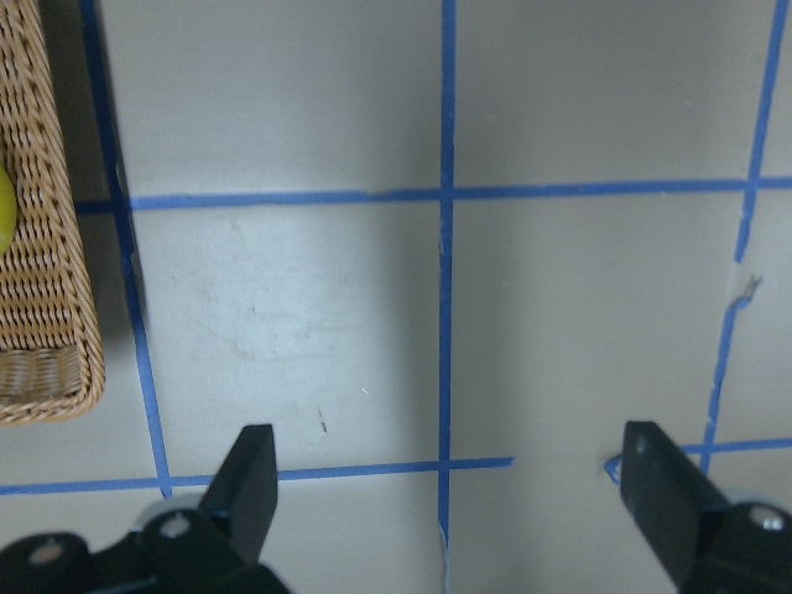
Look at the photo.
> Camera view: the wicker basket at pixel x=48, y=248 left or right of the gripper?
left
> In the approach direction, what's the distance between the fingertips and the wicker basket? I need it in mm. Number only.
241
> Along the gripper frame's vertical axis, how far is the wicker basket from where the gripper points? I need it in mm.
21 up
